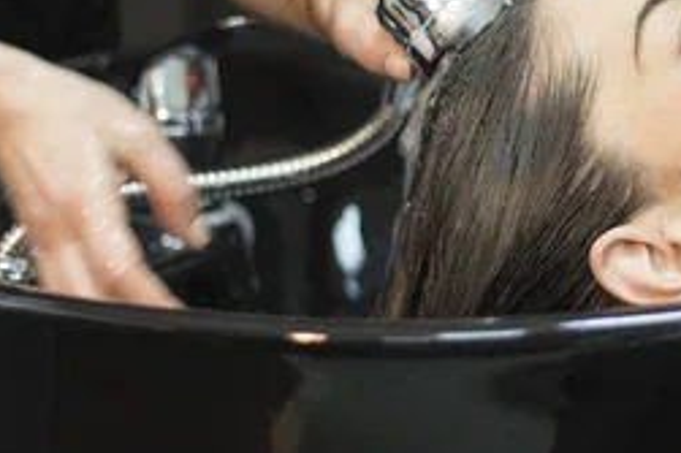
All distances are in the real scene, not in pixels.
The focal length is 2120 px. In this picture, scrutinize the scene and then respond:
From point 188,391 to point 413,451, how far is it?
0.30 feet

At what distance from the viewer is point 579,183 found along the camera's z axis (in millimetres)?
1043

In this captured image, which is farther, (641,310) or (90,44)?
(90,44)

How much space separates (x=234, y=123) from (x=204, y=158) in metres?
0.05

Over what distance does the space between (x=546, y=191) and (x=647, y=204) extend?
6 cm

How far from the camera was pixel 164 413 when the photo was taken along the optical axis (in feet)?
2.79

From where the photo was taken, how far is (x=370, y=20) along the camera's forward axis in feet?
4.34

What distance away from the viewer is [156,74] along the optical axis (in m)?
1.40

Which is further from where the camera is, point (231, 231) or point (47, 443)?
point (231, 231)

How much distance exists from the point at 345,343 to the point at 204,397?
72 millimetres

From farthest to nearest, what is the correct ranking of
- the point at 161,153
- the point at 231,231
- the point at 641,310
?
the point at 231,231, the point at 161,153, the point at 641,310

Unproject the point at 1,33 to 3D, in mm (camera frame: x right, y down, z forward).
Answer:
(-222, -127, 1414)

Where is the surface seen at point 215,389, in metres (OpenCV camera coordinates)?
(-0.05, 0.06, 0.83)

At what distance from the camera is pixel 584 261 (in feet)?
3.40

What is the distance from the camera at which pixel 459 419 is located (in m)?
0.82

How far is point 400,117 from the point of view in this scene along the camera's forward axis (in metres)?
1.38

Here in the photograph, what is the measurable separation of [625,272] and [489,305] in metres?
0.09

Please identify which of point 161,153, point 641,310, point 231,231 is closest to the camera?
point 641,310

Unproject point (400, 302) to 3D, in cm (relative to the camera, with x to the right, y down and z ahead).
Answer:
(3, 4, 115)

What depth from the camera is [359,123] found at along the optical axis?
1.43 m

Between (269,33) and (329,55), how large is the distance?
2.1 inches

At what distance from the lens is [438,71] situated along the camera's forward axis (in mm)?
1166
